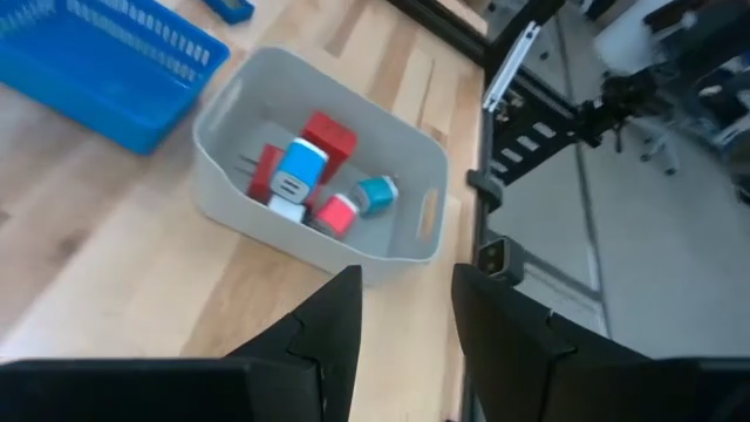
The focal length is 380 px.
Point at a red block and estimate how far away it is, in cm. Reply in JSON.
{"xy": [332, 136], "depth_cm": 33.3}
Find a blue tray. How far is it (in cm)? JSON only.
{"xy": [108, 59], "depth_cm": 32.4}
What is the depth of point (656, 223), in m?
2.881
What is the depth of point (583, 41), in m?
4.221
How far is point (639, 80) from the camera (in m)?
0.648
